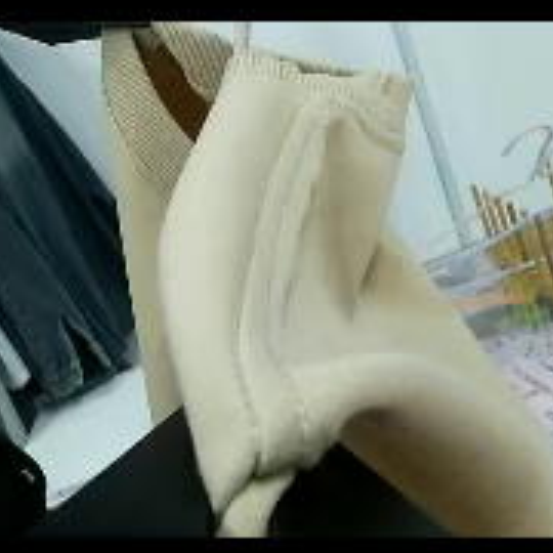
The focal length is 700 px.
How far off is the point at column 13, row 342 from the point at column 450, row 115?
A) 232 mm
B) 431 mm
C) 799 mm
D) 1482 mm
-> C) 799 mm
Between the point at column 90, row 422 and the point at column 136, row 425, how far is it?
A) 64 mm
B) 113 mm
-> B) 113 mm
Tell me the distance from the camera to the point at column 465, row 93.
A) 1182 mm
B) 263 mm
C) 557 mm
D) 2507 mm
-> A) 1182 mm
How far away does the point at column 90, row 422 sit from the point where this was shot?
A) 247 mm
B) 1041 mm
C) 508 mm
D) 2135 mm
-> B) 1041 mm
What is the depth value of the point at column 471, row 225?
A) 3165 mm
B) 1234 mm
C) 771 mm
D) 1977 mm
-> B) 1234 mm
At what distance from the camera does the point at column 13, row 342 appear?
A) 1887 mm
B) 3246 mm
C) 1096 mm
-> C) 1096 mm
